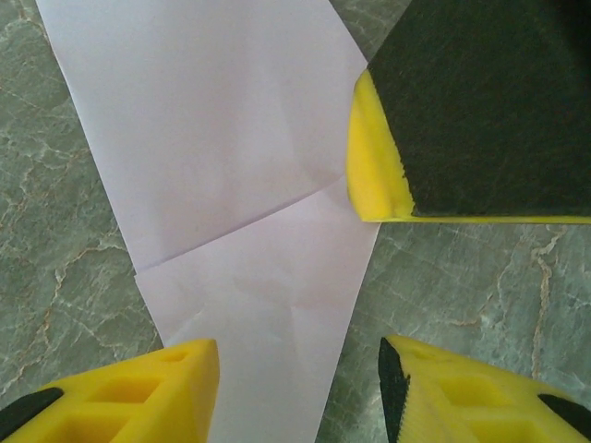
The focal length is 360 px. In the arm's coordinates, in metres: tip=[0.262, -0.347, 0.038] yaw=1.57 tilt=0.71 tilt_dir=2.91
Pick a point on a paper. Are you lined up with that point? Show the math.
Paper: pixel (212, 103)
Where the gripper would land if lowered vertically: (282, 348)
Gap right in the picture ≈ -0.025 m
Gap up in the picture ≈ 0.084 m
Picture right, in the arm's axes = (cos(yaw), sin(yaw)) = (cos(1.57), sin(1.57)) = (0.001, 1.000)
Picture up, in the arm's axes = (-sin(yaw), cos(yaw)) = (-1.000, 0.001)
Move = gap right × picture right + gap up × picture up = -0.025 × (0.001, 1.000) + 0.084 × (-1.000, 0.001) = (-0.084, -0.025) m
New position = tip + move = (0.262, -0.347) + (-0.084, -0.025) = (0.178, -0.372) m
Distance to move = √((-0.084)² + (-0.025)²) = 0.088 m
Lined up (within 0.02 m)? 0.088 ≥ 0.02, so no
